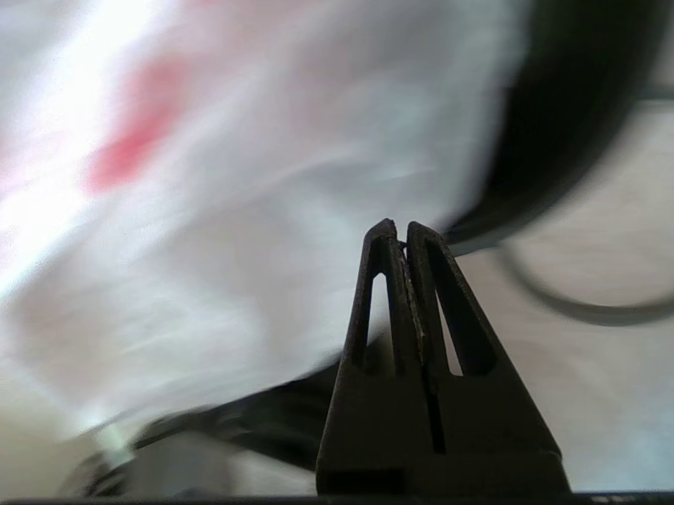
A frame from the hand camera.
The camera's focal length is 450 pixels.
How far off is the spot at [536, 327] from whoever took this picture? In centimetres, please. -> About 50 cm
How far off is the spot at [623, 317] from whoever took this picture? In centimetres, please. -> About 46 cm
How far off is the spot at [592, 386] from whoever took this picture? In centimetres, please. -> About 50 cm
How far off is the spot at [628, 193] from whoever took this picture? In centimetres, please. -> About 40 cm
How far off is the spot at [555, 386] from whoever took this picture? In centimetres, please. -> About 52 cm
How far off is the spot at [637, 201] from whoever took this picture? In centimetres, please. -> About 40 cm
